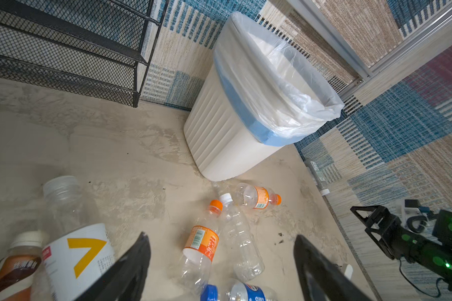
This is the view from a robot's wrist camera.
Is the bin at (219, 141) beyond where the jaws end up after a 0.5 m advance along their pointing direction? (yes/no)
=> No.
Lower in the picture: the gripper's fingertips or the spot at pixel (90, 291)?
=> The spot at pixel (90, 291).
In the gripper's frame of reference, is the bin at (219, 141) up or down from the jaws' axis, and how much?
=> 0.063 m down.
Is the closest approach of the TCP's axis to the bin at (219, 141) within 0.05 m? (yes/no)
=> No.
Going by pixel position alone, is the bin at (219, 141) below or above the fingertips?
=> Above.
